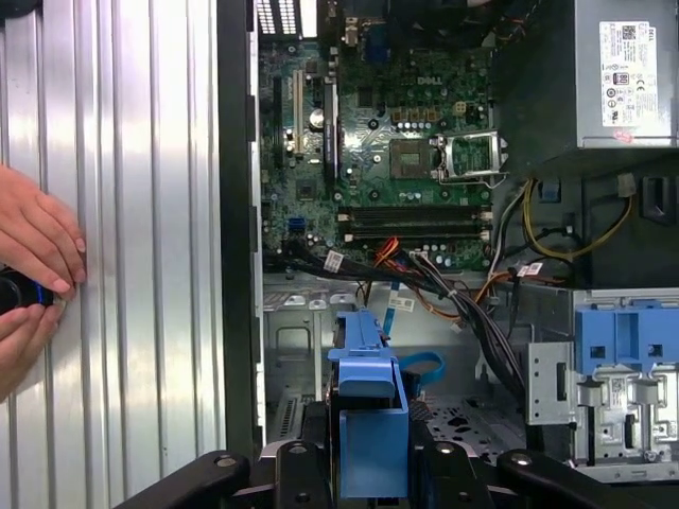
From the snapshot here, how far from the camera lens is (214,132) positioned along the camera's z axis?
453mm

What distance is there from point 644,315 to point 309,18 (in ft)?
1.263

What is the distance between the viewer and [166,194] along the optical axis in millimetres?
453

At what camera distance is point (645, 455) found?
310 mm

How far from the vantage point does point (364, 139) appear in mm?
443

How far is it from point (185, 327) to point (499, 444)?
32.9 cm

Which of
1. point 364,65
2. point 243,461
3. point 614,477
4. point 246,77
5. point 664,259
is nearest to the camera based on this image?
point 243,461

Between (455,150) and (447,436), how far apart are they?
0.286 metres

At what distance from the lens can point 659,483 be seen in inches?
12.11

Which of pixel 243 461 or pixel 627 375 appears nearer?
pixel 243 461

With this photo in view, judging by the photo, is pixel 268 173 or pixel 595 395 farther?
pixel 268 173

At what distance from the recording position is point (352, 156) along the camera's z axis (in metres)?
0.442

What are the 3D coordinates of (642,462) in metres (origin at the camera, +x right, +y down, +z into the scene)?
(0.228, 0.152, 0.310)

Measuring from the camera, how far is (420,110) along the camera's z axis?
443 mm

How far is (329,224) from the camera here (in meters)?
0.441

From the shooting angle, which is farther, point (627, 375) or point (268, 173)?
point (268, 173)

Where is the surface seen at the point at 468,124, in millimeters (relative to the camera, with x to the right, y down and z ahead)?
(139, -143, 444)

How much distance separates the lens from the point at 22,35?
0.446 metres

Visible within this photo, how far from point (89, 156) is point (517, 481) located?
19.44 inches

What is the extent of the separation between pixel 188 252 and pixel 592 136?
388 millimetres

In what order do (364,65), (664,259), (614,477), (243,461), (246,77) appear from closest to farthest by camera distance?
(243,461) → (246,77) → (614,477) → (664,259) → (364,65)

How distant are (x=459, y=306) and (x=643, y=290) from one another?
0.449 ft

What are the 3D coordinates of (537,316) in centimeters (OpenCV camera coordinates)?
(17.0, 4.9, 35.4)
